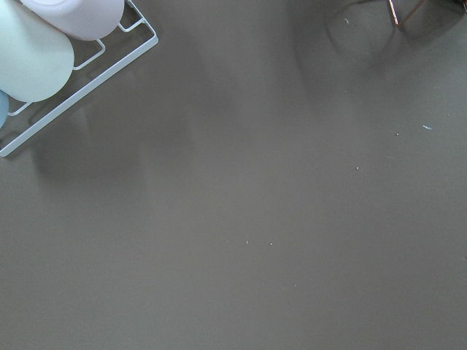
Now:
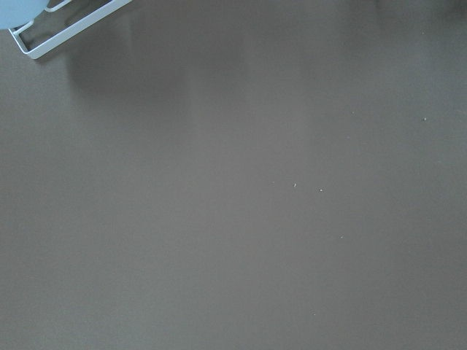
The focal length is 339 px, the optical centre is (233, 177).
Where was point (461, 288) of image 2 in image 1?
[413, 321]
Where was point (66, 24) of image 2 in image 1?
[29, 123]
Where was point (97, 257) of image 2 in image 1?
[73, 330]
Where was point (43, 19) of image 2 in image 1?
[8, 122]
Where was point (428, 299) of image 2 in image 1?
[384, 335]
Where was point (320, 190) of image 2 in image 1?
[271, 244]
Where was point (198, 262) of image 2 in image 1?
[166, 325]
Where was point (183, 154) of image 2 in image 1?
[143, 225]
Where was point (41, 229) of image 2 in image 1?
[20, 310]
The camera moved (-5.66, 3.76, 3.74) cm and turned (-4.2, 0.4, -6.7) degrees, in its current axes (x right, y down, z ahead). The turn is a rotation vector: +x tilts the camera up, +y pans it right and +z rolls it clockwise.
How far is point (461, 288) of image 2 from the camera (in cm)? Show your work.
Same point in image 1: (413, 321)
Lens distortion: small
With the camera's turn undone = (413, 321) rotated by (4.2, -0.4, 6.7) degrees = (389, 311)
Shift in x = 389 - 461 = -72 px
Pixels from centre = 389 - 233 = 156 px
Depth = (focal length * move right - pixels from centre * move ahead) / shift = (339 * (-5.66) - 156 * 3.74) / (-72) = (-1918.74 - 583.44) / (-72) = -2502.18 / (-72) = 34.8 cm
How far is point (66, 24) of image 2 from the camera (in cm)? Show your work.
Same point in image 1: (29, 123)
Lens distortion: small
With the camera's turn undone = (29, 123) rotated by (4.2, -0.4, 6.7) degrees = (32, 73)
Shift in y = 73 - 24 = 49 px
Pixels from centre = 73 - 177 = -104 px
Depth = (focal length * move down - pixels from centre * move ahead) / shift = (339 * 3.76 - (-104) * 3.74) / 49 = (1274.64 - (-388.96)) / 49 = 1663.6 / 49 = 34.0 cm
